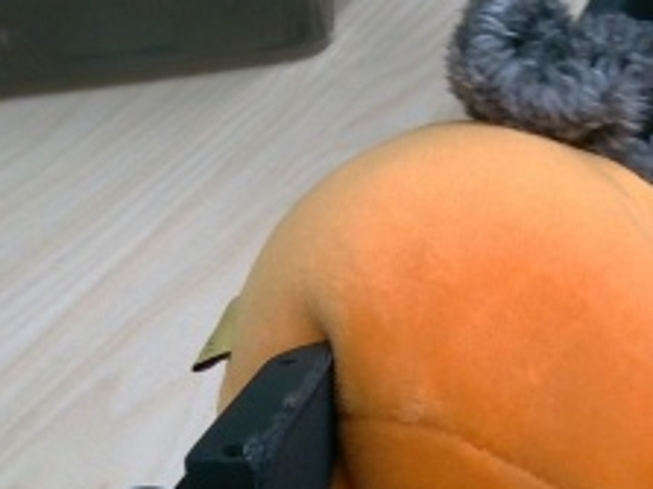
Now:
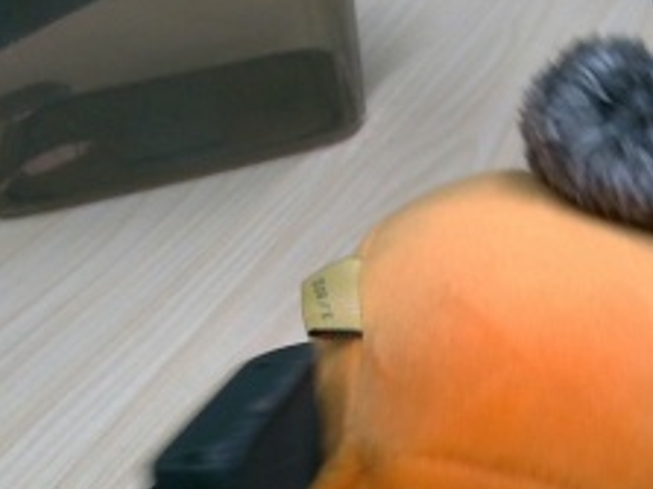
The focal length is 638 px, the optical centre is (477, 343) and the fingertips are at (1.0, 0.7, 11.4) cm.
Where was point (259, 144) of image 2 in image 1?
[216, 52]
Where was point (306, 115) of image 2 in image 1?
[268, 24]
